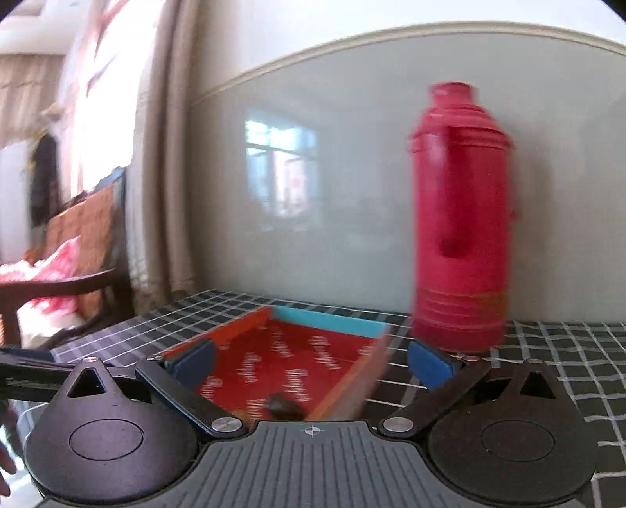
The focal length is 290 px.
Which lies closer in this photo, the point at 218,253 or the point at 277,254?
the point at 277,254

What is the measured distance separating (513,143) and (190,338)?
1.998 ft

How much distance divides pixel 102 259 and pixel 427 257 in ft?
2.909

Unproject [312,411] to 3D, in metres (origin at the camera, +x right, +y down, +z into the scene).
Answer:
(0.002, 0.132, 0.249)

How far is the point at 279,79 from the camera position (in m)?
0.564

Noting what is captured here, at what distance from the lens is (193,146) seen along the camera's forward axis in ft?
2.396

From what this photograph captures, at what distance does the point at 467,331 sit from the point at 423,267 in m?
0.102

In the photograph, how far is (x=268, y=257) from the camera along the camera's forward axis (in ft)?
2.134

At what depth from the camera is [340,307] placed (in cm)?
53.8

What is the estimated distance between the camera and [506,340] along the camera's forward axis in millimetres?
335

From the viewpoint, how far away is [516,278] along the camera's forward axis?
1.308 feet

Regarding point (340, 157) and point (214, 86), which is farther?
point (214, 86)

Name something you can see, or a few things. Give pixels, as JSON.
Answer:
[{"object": "dark brown fruit", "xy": [283, 406]}]

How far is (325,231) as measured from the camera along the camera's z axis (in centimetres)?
57.0

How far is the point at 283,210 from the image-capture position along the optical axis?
2.006 feet

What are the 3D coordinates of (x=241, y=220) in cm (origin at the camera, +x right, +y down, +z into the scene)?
(-16.2, -11.4, 67.5)

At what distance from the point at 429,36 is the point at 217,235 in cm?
67.1

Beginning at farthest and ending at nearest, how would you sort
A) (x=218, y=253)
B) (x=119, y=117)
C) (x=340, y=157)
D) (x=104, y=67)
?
(x=104, y=67) → (x=119, y=117) → (x=218, y=253) → (x=340, y=157)
